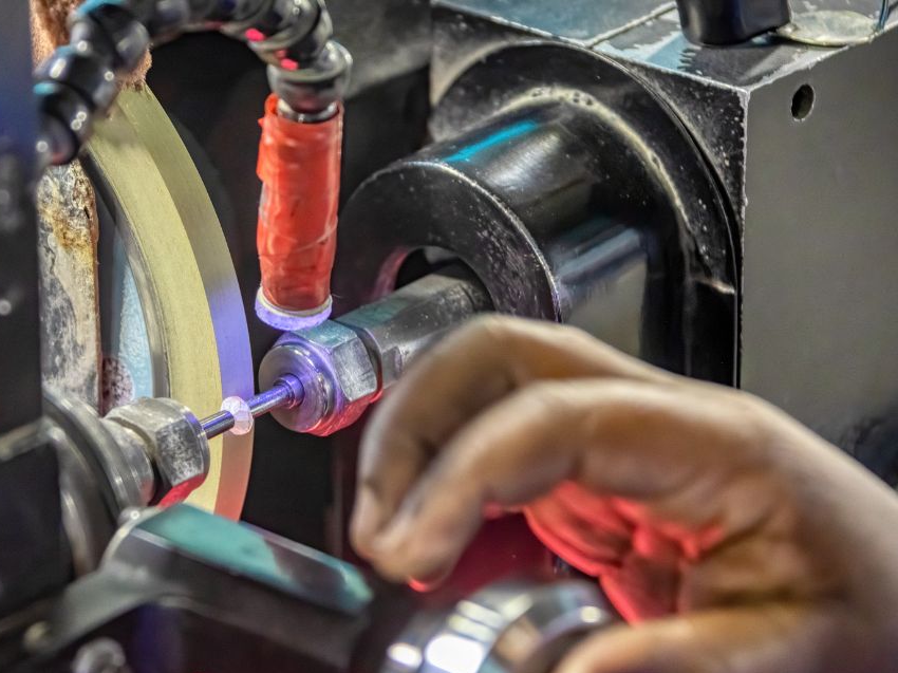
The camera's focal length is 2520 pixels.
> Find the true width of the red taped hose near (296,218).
0.019 m.
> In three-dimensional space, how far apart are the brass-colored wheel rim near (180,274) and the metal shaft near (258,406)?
0.040 m.
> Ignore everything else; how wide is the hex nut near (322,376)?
0.027 m.
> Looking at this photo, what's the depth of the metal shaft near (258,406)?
0.644 m.
